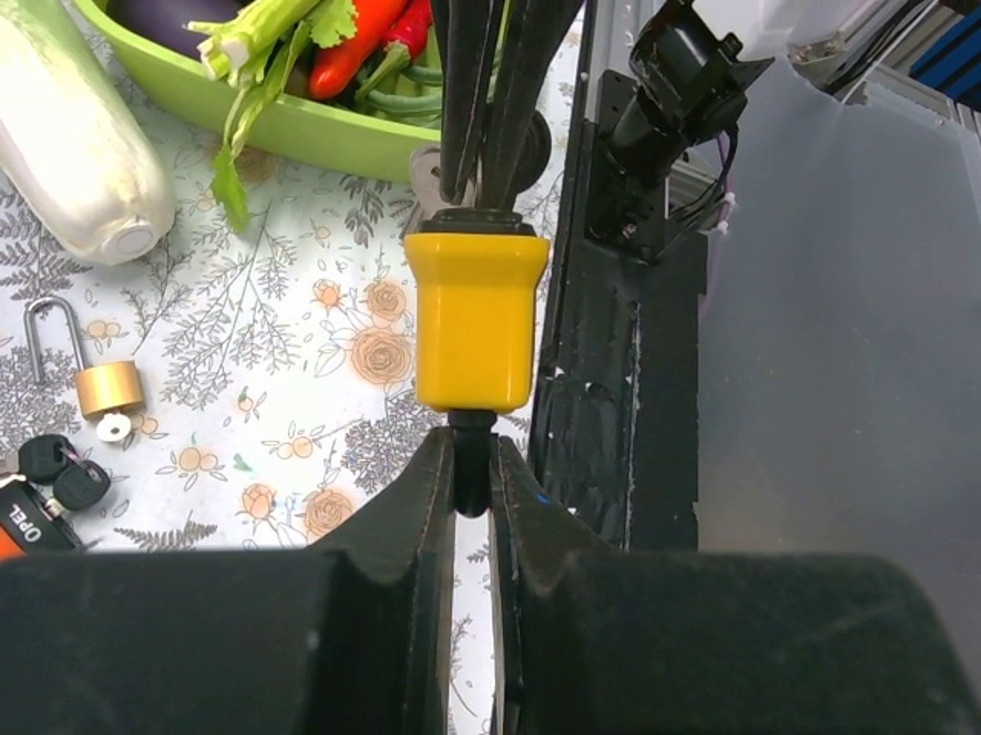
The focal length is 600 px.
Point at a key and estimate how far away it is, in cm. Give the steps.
Location: (83, 483)
Edge pixels: (65, 470), (95, 501)
Size in the image = sqrt((95 - 65)^2 + (501 - 470)^2) = 43 px
Real size: about 2.1 cm
Depth = focal length * real size / size in the image = 600 * 2.1 / 43 = 29.3 cm
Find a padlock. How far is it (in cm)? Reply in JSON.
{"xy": [108, 389], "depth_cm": 31.9}
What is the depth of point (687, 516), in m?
0.416
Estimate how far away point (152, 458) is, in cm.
32.6
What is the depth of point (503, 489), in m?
0.105
